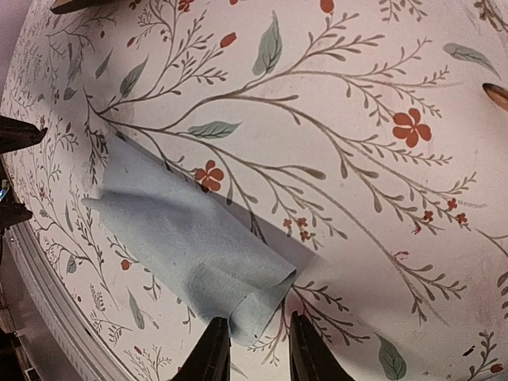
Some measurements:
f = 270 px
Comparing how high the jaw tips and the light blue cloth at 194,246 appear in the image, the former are lower.
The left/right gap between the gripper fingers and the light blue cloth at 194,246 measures 1 in left.
